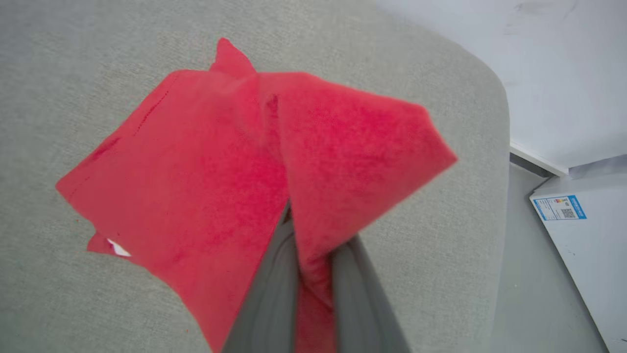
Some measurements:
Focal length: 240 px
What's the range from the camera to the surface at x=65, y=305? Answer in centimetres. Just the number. 16.4
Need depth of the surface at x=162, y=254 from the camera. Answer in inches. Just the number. 6.5
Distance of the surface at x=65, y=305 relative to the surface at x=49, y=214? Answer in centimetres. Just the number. 6.8
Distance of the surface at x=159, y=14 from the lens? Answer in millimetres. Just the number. 223
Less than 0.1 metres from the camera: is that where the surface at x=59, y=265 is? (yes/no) no
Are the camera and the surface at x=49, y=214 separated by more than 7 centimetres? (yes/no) yes
